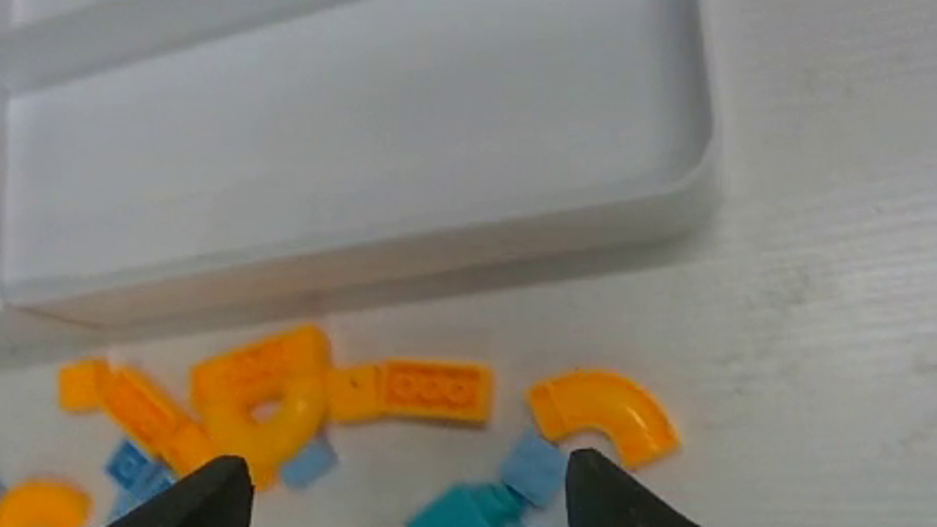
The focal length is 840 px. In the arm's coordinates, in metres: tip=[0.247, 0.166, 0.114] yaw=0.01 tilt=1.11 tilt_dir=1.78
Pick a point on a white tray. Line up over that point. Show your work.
White tray: at (79, 87)
Spot straight below the gripper: (537, 488)
Error right in the image ≈ -0.174 m
Error up in the image ≈ 0.156 m
Image right, in the arm's axes = (cos(yaw), sin(yaw)) = (cos(0.01), sin(0.01)) = (1.000, 0.010)
Image up, in the arm's axes = (-sin(yaw), cos(yaw)) = (-0.010, 1.000)
Move = error right × image right + error up × image up = -0.174 × (1.000, 0.010) + 0.156 × (-0.010, 1.000) = (-0.176, 0.154) m
New position = tip + move = (0.247, 0.166) + (-0.176, 0.154) = (0.071, 0.320) m
Distance to move = √((-0.176)² + 0.154²) = 0.234 m
Lined up before moving (within 0.02 m)? 0.234 ≥ 0.02, so no
